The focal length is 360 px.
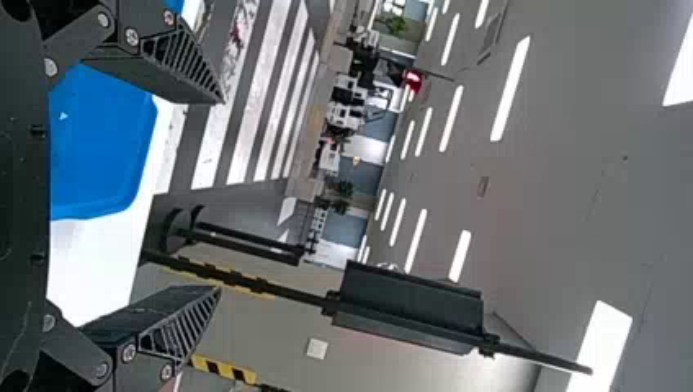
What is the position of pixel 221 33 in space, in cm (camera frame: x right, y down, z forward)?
(-82.0, -105.0, 229.5)

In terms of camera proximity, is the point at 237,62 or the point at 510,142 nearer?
the point at 237,62

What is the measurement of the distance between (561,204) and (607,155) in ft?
1.624

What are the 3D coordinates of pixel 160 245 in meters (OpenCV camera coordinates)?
(-1.187, 0.332, 2.244)

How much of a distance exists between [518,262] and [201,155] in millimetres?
2710

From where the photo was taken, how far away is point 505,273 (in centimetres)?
320.7

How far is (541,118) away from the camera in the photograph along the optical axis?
327.3 centimetres

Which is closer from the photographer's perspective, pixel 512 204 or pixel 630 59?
pixel 630 59

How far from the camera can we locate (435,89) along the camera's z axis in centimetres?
827.9

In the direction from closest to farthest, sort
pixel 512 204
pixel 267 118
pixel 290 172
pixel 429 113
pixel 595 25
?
pixel 595 25
pixel 512 204
pixel 267 118
pixel 290 172
pixel 429 113

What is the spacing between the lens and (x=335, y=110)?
905.0 centimetres

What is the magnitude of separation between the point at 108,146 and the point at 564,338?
2.708 m

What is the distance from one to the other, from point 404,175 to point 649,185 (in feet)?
24.236

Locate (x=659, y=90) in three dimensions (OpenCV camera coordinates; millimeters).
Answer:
(1836, -609, 2061)

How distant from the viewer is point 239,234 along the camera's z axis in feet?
8.865

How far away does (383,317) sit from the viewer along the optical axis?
1623 millimetres

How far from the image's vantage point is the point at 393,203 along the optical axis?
9.703 meters

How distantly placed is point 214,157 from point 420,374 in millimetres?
2174

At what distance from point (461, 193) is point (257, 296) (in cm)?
337.2

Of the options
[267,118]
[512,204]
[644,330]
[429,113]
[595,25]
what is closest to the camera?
[644,330]

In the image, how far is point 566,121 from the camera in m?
2.881

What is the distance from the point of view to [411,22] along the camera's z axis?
36.247ft

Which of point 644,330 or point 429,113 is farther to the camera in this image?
point 429,113
